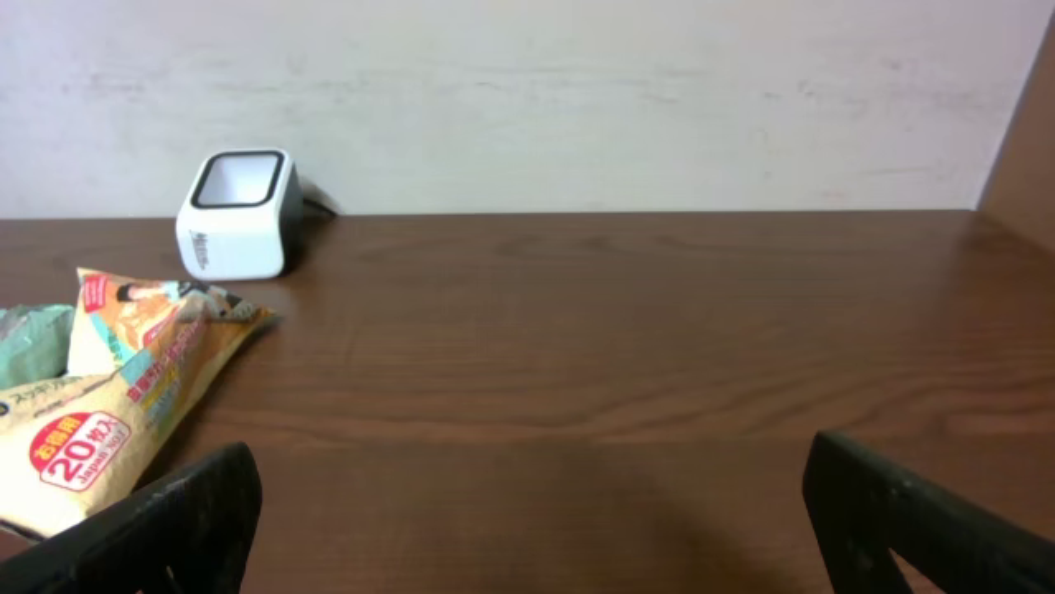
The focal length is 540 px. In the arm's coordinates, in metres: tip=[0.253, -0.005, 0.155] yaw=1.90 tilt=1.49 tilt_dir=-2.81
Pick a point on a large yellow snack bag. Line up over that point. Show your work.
Large yellow snack bag: pixel (167, 329)
Spot straight below the gripper: below the image
Gap right in the image ≈ -0.223 m
Gap up in the image ≈ 0.207 m
Image right, in the arm's axes = (cos(yaw), sin(yaw)) = (cos(1.90), sin(1.90)) = (-0.323, 0.946)
Image up, in the arm's axes = (-sin(yaw), cos(yaw)) = (-0.946, -0.323)
Move = gap right × image right + gap up × image up = -0.223 × (-0.323, 0.946) + 0.207 × (-0.946, -0.323) = (-0.124, -0.278) m
Target = tip + move = (0.253, -0.005) + (-0.124, -0.278) = (0.129, -0.283) m
Length of the move = √((-0.124)² + (-0.278)²) = 0.304 m
Lined up to begin with (within 0.02 m)? 0.304 ≥ 0.02, so no
